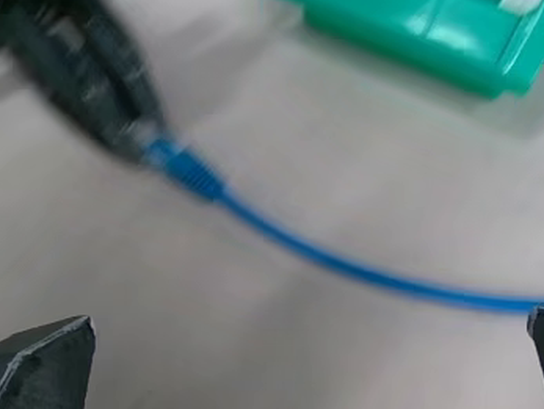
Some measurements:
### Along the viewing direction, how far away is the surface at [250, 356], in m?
0.17

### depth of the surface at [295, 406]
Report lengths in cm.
16

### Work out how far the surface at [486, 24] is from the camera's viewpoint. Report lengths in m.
0.25

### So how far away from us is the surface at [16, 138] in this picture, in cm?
22

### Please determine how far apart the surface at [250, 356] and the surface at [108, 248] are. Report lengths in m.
0.06

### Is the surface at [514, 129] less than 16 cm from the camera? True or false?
False

